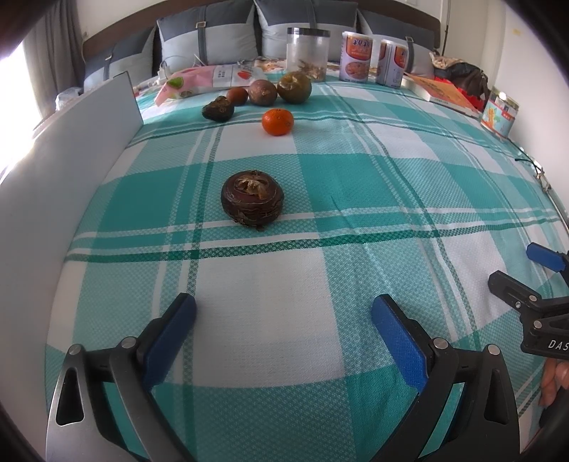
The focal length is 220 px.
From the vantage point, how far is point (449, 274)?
116 millimetres

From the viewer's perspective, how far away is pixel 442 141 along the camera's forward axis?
0.744 ft

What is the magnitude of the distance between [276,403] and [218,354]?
38mm

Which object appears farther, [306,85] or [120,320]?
[306,85]

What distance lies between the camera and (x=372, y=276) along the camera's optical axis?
0.118 metres

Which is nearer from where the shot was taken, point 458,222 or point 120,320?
point 120,320

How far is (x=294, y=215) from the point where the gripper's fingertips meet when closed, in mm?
51

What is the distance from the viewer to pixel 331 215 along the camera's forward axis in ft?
0.478

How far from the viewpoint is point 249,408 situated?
0.079m

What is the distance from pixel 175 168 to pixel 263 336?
0.544 feet

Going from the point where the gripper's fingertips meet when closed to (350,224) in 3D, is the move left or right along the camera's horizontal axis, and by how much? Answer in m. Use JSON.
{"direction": "right", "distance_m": 0.045}

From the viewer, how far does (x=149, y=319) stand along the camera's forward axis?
104mm

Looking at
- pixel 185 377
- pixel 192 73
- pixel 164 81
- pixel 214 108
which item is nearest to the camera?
pixel 185 377

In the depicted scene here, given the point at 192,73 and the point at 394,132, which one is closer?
the point at 394,132

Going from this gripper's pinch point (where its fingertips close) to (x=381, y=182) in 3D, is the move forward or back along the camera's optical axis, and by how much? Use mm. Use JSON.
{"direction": "forward", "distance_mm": 36}

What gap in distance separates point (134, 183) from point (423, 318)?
25.6 cm

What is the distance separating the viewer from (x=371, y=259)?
12.5cm

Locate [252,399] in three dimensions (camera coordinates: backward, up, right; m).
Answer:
(-0.082, -0.077, -0.014)

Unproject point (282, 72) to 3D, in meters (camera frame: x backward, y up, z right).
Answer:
(-0.395, 0.366, 0.000)

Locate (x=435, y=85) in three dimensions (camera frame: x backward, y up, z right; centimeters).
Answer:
(-38.3, 41.2, 42.1)

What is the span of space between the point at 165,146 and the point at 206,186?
10.3 cm

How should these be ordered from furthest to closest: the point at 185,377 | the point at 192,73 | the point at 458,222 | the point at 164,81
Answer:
1. the point at 164,81
2. the point at 192,73
3. the point at 458,222
4. the point at 185,377

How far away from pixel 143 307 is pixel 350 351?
11.9cm

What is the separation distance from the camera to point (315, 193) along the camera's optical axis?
0.158 metres

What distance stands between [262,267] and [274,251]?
13 millimetres

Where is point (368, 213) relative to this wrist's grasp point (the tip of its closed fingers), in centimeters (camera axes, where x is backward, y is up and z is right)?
(-1.6, 5.0, 6.1)

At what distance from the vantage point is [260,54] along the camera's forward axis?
2.917 ft
